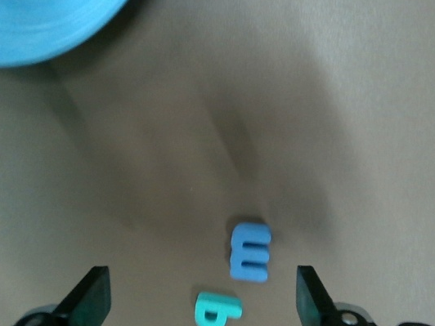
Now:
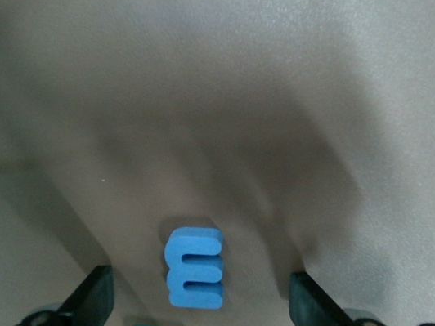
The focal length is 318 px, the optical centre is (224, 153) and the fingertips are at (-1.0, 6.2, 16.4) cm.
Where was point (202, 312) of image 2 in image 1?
[250, 284]
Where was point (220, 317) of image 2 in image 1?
[263, 288]
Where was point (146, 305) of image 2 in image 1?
[211, 276]
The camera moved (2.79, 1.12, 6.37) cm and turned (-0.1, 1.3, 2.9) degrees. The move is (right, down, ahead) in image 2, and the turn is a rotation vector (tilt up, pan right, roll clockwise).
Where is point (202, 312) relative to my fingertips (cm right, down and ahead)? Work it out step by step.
In image 1: (250, 284)
Lens distortion: small
Without the rotation = (250, 284) rotated by (0.1, -1.3, -2.9) degrees = (249, 282)
Disparity in x = 249 - 202 = 47 px
Pixels from centre = 249 - 224 = 25 px
Depth = (focal length * move right - pixels from centre * move ahead) / disparity = (318 * 2.79 - 25 * 6.37) / 47 = (887.22 - 159.25) / 47 = 727.97 / 47 = 15.5 cm
Right of the camera = (x - centre x) * depth / focal length = (202 - 224) * 15.5 / 318 = -1.1 cm
Down from the camera = (y - centre y) * depth / focal length = (312 - 153) * 15.5 / 318 = 7.8 cm
From the fingertips = (right, down, depth) - fingertips = (-1.1, 7.8, 15.5) - (-1.0, 6.2, 16.4) = (-0.1, 1.6, -0.9) cm
Between the fingers? maybe
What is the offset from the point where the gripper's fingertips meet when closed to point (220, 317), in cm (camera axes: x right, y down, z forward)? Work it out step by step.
In image 1: (263, 288)
Lens distortion: small
Without the rotation = (263, 288) rotated by (0.1, -1.3, -2.9) degrees = (262, 285)
Disparity in x = 262 - 220 = 42 px
Pixels from centre = 262 - 224 = 38 px
Depth = (focal length * move right - pixels from centre * move ahead) / disparity = (318 * 2.79 - 38 * 6.37) / 42 = (887.22 - 242.06) / 42 = 645.16 / 42 = 15.4 cm
Right of the camera = (x - centre x) * depth / focal length = (220 - 224) * 15.4 / 318 = -0.2 cm
Down from the camera = (y - centre y) * depth / focal length = (317 - 153) * 15.4 / 318 = 7.9 cm
From the fingertips = (right, down, depth) - fingertips = (-0.2, 7.9, 15.4) - (-1.0, 6.2, 16.4) = (0.8, 1.7, -1.0) cm
Between the fingers? maybe
